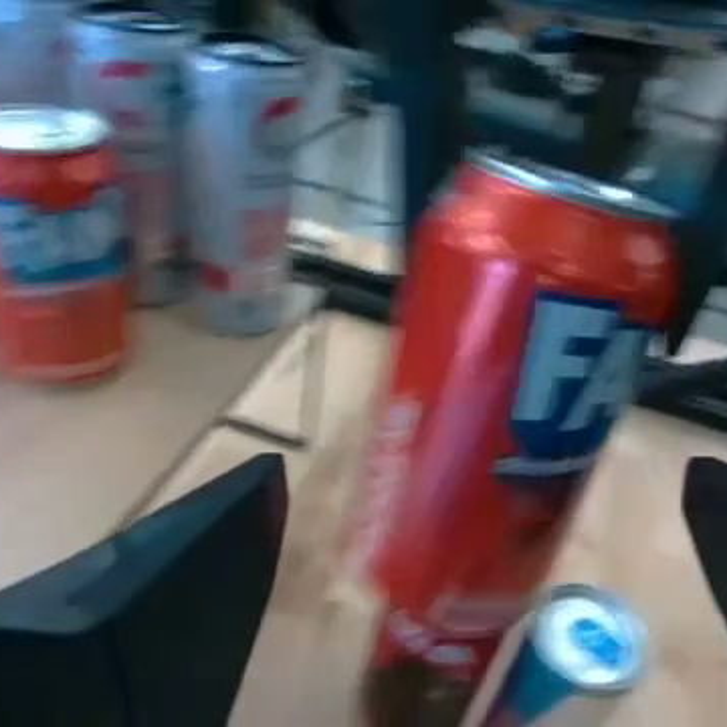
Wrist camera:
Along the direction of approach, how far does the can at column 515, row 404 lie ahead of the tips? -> 0.044 metres
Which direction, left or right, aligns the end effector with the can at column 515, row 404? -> right
